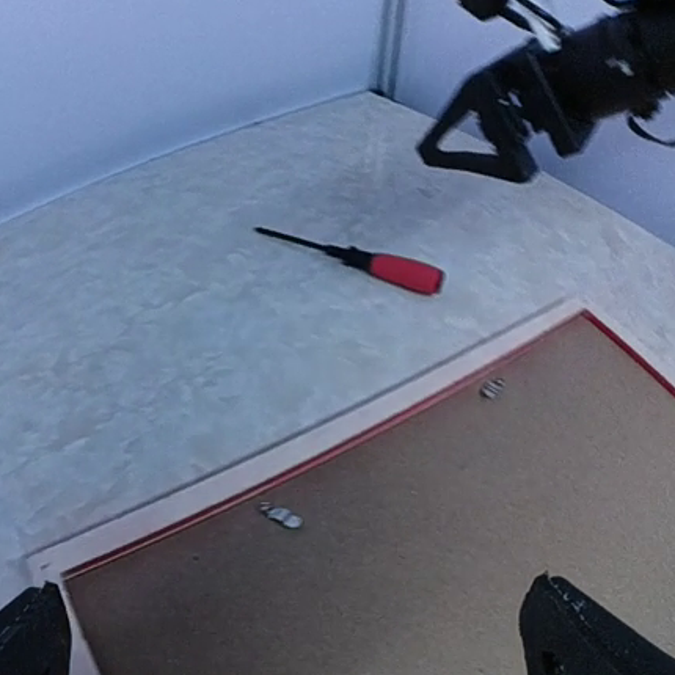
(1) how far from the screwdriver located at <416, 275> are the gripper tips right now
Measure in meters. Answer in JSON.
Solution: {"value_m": 0.355}
